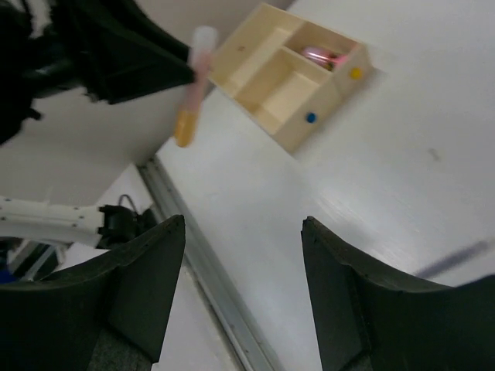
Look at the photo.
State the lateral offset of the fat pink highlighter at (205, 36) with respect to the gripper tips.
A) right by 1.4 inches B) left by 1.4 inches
B
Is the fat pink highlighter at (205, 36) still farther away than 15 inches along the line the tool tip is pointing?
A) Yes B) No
B
